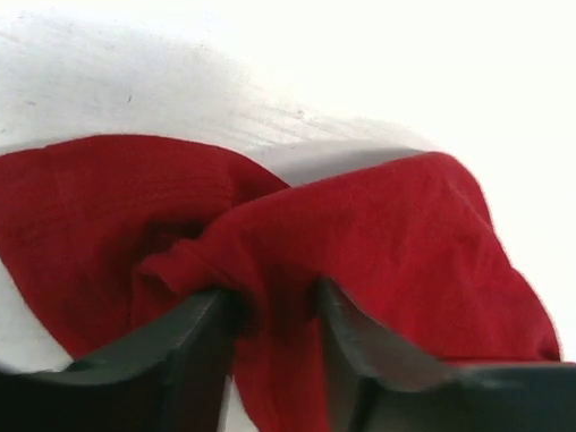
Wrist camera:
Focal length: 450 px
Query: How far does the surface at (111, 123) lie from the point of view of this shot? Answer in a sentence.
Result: The surface at (111, 123) is at a depth of 134 millimeters.
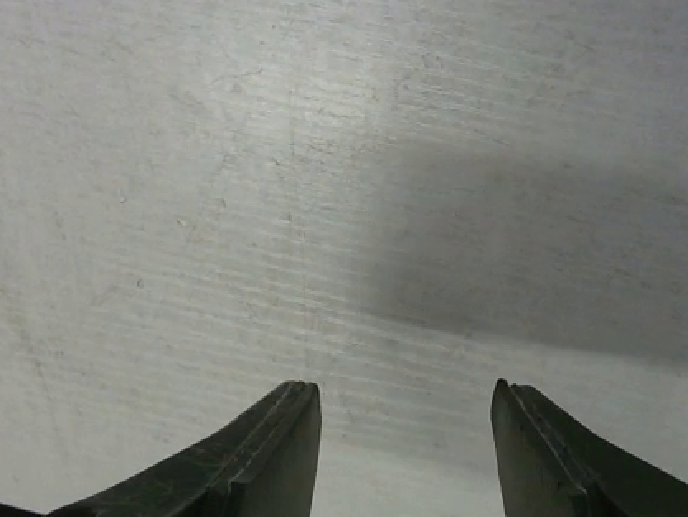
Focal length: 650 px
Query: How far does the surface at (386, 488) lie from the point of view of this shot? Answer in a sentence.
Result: The surface at (386, 488) is at a depth of 202 millimeters.
